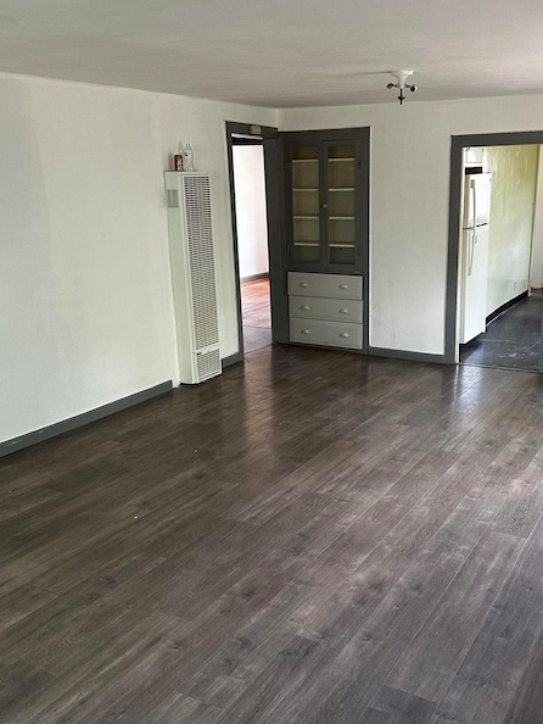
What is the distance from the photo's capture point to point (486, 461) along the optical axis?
4427 mm

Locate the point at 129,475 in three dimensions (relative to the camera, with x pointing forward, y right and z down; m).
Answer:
(4.41, -0.86, 0.69)

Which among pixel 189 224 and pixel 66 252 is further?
pixel 189 224

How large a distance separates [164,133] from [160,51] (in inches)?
87.7

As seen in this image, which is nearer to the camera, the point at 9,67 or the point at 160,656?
the point at 160,656

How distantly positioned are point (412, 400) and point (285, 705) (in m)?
3.58

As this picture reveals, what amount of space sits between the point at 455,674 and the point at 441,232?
4755 mm

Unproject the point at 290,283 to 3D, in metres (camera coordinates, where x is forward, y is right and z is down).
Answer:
(7.60, 0.20, -0.81)

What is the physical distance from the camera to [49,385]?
5.04 metres

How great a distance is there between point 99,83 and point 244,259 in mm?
7590

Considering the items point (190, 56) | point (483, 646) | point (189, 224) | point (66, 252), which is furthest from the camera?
point (189, 224)

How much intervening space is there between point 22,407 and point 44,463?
0.45m

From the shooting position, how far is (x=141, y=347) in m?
5.84

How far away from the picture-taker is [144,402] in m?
5.88

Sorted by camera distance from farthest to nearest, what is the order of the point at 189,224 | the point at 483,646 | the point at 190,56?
the point at 189,224 → the point at 190,56 → the point at 483,646

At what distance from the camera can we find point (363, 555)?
3.37 meters

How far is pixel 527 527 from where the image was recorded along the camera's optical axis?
3.57 m

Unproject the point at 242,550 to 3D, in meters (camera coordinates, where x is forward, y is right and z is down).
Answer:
(3.45, -0.14, 0.90)

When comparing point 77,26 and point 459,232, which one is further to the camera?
point 459,232

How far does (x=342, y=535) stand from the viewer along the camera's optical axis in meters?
3.56

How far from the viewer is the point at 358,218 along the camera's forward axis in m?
7.02

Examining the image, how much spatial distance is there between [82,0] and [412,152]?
14.7ft

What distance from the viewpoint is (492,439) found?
4795 millimetres
